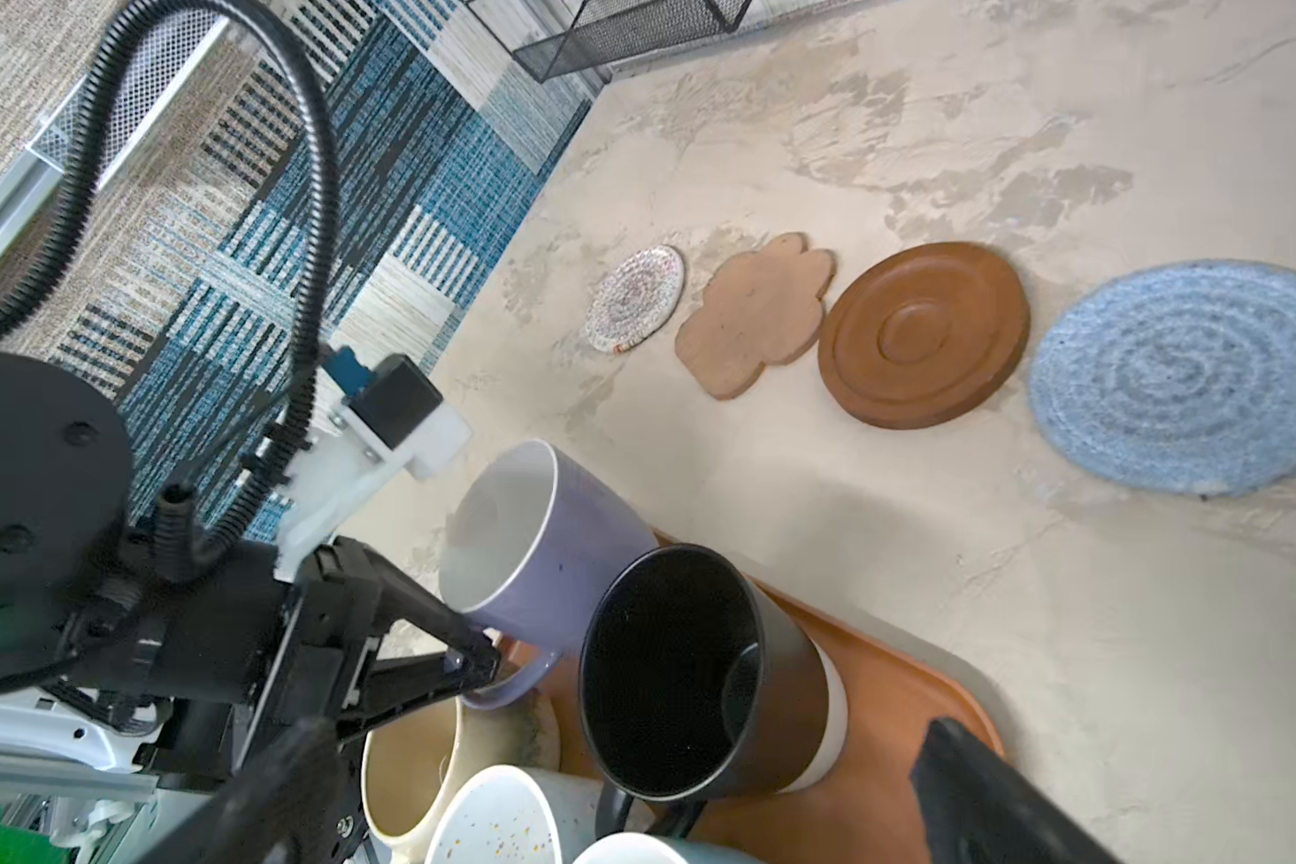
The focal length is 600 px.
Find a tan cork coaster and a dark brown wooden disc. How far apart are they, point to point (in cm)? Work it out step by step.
Tan cork coaster: at (758, 317), depth ≈ 42.2 cm
Dark brown wooden disc: at (924, 335), depth ≈ 33.7 cm
Offset in the image plane ≈ 7.8 cm
Depth offset = 42.2 - 33.7 = 8.5 cm
Total distance = sqrt(offset in the image plane^2 + depth offset^2) = sqrt(7.8^2 + 8.5^2) = 11.5 cm
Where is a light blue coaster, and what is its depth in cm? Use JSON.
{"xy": [1213, 369], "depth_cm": 24.6}
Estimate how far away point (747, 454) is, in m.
0.386
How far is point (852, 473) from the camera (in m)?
0.333
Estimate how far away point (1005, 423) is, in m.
0.295
